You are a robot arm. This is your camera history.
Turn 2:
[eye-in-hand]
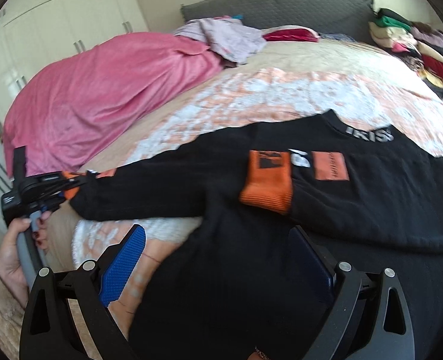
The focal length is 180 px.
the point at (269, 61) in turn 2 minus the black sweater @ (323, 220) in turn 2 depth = 50.3 cm
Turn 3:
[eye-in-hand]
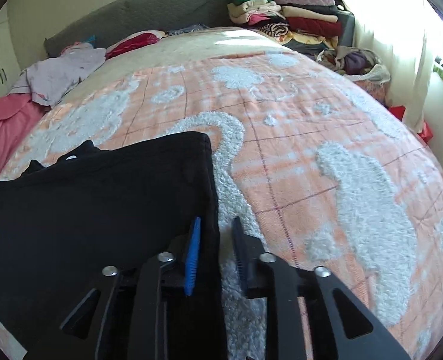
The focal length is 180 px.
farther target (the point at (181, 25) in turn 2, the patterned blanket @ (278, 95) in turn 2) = the point at (181, 25) in turn 2
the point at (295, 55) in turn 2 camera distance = 67.7 cm
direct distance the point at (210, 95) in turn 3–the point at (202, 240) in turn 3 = 22.0 cm
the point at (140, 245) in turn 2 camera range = 10.3 cm
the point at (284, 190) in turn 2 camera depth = 17.8 cm
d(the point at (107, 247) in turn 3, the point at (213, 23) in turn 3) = 190.9 cm
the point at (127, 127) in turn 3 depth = 22.8 cm
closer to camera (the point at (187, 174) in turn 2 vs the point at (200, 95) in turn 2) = the point at (187, 174) in turn 2
